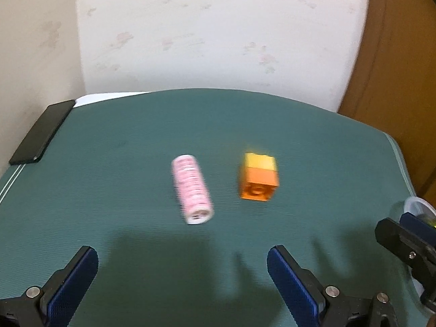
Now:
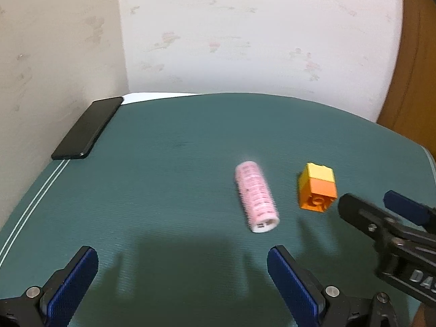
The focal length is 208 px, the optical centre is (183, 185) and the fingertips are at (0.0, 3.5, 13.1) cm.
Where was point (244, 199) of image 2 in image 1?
[178, 192]
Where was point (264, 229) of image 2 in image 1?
[200, 220]
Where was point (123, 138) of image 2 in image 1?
[72, 141]
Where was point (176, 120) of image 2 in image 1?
[121, 120]
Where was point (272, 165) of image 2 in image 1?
[211, 158]
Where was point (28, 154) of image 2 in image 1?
out of view
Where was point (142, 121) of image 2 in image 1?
[90, 123]
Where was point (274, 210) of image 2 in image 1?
[207, 201]
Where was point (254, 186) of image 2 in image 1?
[187, 178]
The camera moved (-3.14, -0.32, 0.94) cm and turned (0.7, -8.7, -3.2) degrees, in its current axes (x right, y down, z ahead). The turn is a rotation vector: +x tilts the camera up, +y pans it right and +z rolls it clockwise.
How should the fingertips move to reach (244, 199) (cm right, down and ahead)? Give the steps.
Match in image 1: (178, 192)
Lens distortion: small
Corrected for the turn = (178, 192) rotated by (-0.7, 8.7, 3.2) degrees = (209, 195)
Disparity in x = 209 − 244 = -35 px
Pixels from centre = 209 − 183 = 26 px
Depth = (focal length × move right − pixels from centre × move ahead) / disparity = (208 × (-3.14) − 26 × 0.94) / (-35) = (-653.12 − 24.44) / (-35) = -677.56 / (-35) = 19.4 cm
Right of the camera = (x − centre x) × depth / focal length = (244 − 183) × 19.4 / 208 = 5.7 cm
Down from the camera = (y − centre y) × depth / focal length = (199 − 185) × 19.4 / 208 = 1.3 cm
From the fingertips = (right, down, depth) − fingertips = (5.7, 1.3, 19.4) − (0.0, 3.5, 13.1) = (5.7, -2.2, 6.3) cm
Is that point where the fingertips would close? no
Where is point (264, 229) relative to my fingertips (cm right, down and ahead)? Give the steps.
Match in image 1: (200, 220)
Lens distortion: too large to triangulate
Estimated depth ≈ 17.3 cm
Right of the camera ≈ 7.2 cm
Down from the camera ≈ 3.9 cm
From the fingertips = (right, down, depth) − fingertips = (7.2, 3.9, 17.3) − (0.0, 3.5, 13.1) = (7.2, 0.4, 4.2) cm
Is that point where the fingertips would close? no
